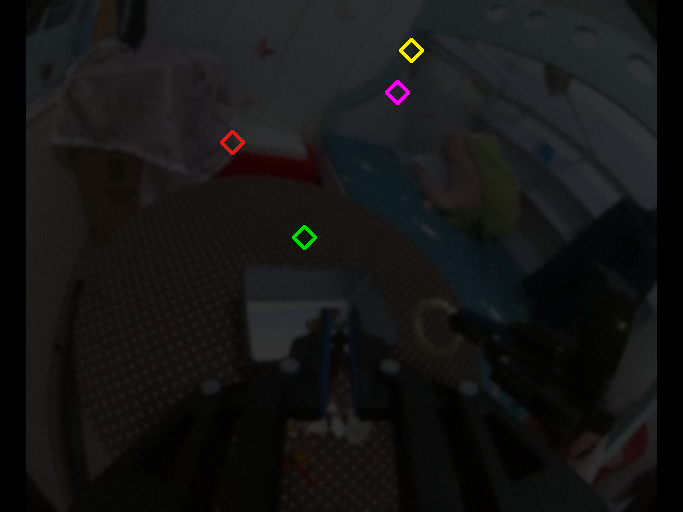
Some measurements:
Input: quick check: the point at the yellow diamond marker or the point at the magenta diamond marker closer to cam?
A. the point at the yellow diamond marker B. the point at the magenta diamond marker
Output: A. the point at the yellow diamond marker
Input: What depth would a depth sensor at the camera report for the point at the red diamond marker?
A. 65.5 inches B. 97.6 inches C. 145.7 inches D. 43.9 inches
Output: D. 43.9 inches
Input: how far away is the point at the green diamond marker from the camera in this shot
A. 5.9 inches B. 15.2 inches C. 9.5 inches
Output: B. 15.2 inches
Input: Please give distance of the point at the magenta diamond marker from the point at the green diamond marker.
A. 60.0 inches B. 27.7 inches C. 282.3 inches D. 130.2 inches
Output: A. 60.0 inches
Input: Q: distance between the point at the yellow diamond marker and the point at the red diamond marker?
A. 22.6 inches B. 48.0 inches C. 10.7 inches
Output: B. 48.0 inches
